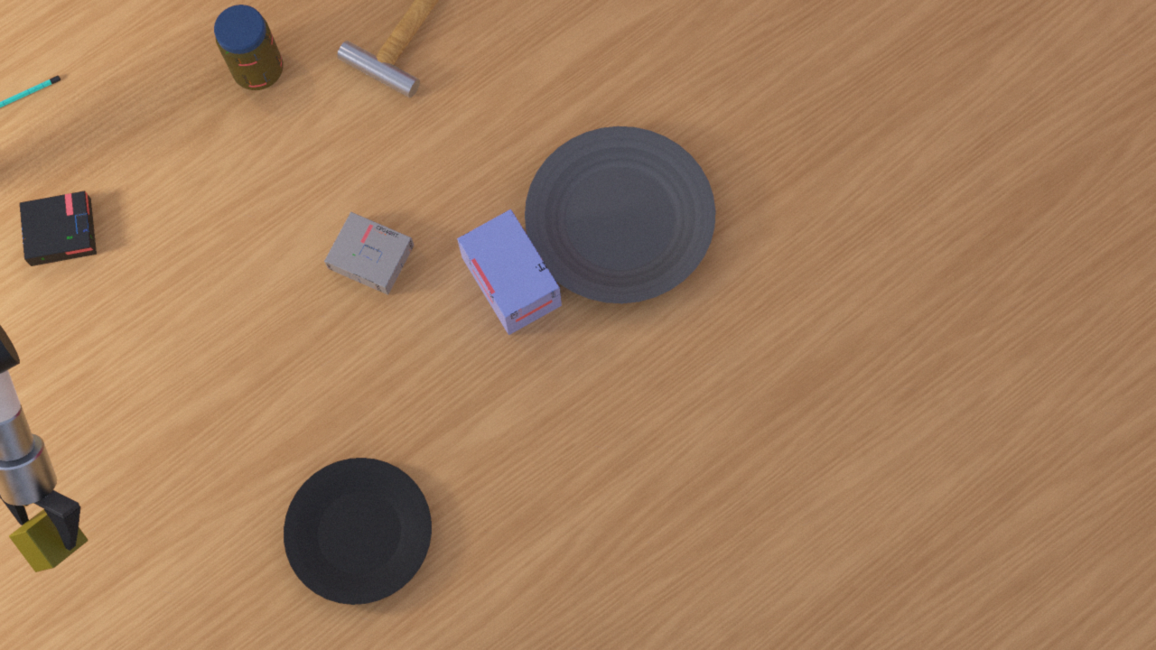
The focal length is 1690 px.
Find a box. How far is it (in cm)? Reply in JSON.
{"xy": [509, 272], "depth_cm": 202.8}
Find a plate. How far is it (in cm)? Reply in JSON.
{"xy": [620, 214], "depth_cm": 211.6}
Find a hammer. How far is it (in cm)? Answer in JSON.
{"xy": [390, 51], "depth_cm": 217.3}
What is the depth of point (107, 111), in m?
2.186
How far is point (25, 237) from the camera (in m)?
2.104
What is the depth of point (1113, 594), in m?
1.956
